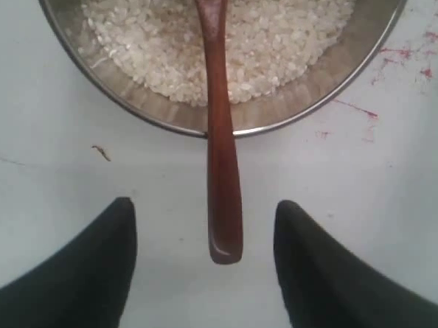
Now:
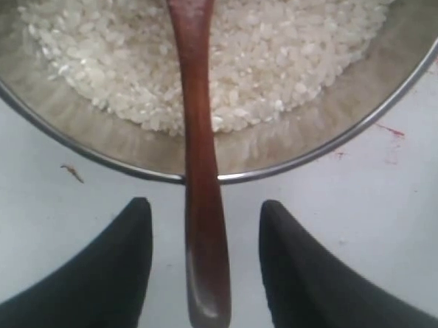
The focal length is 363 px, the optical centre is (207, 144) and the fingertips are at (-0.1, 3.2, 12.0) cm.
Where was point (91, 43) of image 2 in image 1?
[133, 32]
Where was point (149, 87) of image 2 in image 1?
[176, 66]
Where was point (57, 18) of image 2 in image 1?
[109, 13]
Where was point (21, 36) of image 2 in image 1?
[81, 27]
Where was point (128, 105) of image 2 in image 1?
[160, 81]
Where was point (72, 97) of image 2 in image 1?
[118, 74]
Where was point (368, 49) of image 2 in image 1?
[341, 35]
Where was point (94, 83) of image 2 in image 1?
[135, 63]
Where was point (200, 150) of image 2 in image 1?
[220, 107]
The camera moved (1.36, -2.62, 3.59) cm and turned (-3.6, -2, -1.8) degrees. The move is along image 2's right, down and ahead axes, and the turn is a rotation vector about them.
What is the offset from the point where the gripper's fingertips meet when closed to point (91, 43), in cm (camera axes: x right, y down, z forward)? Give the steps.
Same point in image 1: (133, 32)
Lens distortion: small
With the camera's turn undone = (133, 32) rotated by (3.6, 2, 1.8) degrees = (149, 5)
Shift in x = 149 − 91 = 58 px
Pixels from centre = 149 − 207 = -58 px
Depth = (focal length × move right − pixels from centre × move ahead) ÷ shift = (363 × 1.36 − (-58) × 3.59) ÷ 58 = (493.68 − (-208.22)) ÷ 58 = 701.9 ÷ 58 = 12.1 cm
Right of the camera = (x − centre x) × depth ÷ focal length = (91 − 207) × 12.1 ÷ 363 = -3.9 cm
Down from the camera = (y − centre y) × depth ÷ focal length = (43 − 144) × 12.1 ÷ 363 = -3.4 cm
From the fingertips = (right, down, depth) − fingertips = (-3.9, -3.4, 12.1) − (-0.1, 3.2, 12.0) = (-3.8, -6.6, 0.1) cm
Would the fingertips close on that exact spot? no
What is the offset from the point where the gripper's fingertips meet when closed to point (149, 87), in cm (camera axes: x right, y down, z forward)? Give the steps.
Same point in image 1: (176, 66)
Lens distortion: small
With the camera's turn undone = (176, 66) rotated by (3.6, 2, 1.8) degrees = (191, 41)
Shift in y = 41 − 87 = -46 px
Pixels from centre = 41 − 144 = -103 px
Depth = (focal length × move down − pixels from centre × move ahead) ÷ shift = (363 × (-2.62) − (-103) × 3.59) ÷ (-46) = (-951.06 − (-369.77)) ÷ (-46) = -581.29 ÷ (-46) = 12.6 cm
Right of the camera = (x − centre x) × depth ÷ focal length = (149 − 207) × 12.6 ÷ 363 = -2.0 cm
Down from the camera = (y − centre y) × depth ÷ focal length = (87 − 144) × 12.6 ÷ 363 = -2.0 cm
From the fingertips = (right, down, depth) − fingertips = (-2.0, -2.0, 12.6) − (-0.1, 3.2, 12.0) = (-1.9, -5.2, 0.6) cm
Would the fingertips close on that exact spot? no
